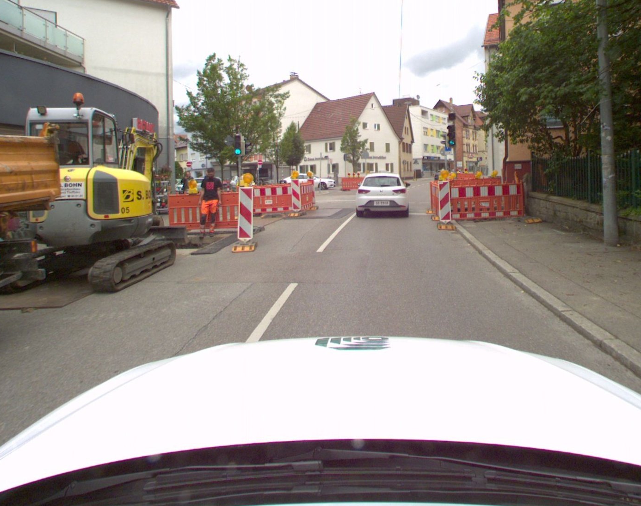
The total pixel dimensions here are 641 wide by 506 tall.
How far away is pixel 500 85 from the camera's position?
9420mm

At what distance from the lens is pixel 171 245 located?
8140 mm

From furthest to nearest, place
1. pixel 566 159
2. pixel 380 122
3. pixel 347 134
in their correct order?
pixel 380 122, pixel 347 134, pixel 566 159

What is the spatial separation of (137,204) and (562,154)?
30.5 ft

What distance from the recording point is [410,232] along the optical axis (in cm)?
1156

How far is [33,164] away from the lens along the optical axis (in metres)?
4.47

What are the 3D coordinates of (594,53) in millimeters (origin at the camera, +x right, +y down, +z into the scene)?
(5371, -3816, 7962)

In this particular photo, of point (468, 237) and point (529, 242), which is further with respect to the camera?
point (468, 237)

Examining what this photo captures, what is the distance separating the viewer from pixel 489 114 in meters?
12.1

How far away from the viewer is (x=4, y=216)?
432 cm

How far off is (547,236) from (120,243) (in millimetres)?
8352

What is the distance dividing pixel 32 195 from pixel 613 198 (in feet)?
28.5

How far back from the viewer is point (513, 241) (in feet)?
29.1

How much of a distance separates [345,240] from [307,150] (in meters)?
47.4

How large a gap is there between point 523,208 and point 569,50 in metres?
5.56

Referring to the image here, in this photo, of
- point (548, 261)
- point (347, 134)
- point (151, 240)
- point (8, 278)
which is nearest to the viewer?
point (8, 278)

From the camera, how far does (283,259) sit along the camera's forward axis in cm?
801

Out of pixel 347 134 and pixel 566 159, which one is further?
pixel 347 134

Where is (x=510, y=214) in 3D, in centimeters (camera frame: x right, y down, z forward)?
(519, -102, 1195)

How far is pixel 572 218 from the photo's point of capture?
9.90m

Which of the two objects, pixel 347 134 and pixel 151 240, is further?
pixel 347 134

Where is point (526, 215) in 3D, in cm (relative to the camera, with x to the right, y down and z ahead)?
(591, -106, 1258)

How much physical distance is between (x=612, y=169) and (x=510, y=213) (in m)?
3.78
